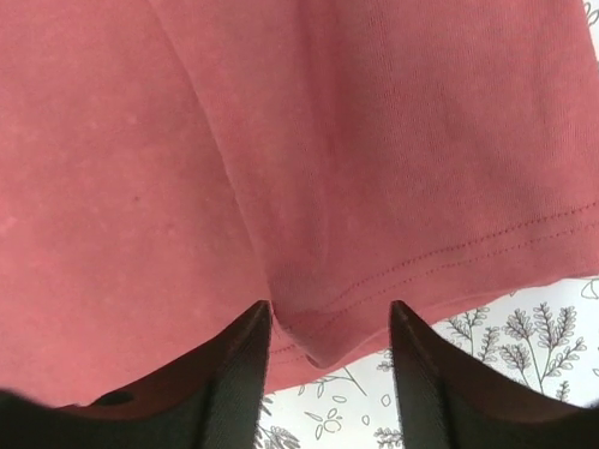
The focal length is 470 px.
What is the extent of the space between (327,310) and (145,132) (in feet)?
0.27

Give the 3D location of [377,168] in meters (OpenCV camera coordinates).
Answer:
(0.025, -0.018, 0.149)

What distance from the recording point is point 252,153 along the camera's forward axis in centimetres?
14.5

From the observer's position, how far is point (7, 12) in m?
0.14

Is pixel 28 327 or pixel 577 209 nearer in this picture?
pixel 577 209

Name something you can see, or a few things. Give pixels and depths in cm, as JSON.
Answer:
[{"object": "stitched hem", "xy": [475, 250], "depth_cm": 15.6}]

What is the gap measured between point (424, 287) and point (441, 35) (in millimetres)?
82

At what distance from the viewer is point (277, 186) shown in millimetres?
149

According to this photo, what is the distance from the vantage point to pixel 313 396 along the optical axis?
0.673 ft

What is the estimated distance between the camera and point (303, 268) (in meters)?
0.16

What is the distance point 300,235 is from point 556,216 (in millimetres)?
83

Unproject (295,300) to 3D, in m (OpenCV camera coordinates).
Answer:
(-0.001, 0.026, 0.159)

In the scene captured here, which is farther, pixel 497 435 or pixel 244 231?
pixel 244 231

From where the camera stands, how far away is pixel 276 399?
207 millimetres

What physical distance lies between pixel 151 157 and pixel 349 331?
89 mm

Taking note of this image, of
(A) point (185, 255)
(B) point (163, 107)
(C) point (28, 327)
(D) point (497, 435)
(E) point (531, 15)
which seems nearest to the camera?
(D) point (497, 435)

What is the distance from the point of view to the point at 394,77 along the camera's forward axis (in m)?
0.14

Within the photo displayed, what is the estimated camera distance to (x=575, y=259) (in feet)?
0.48
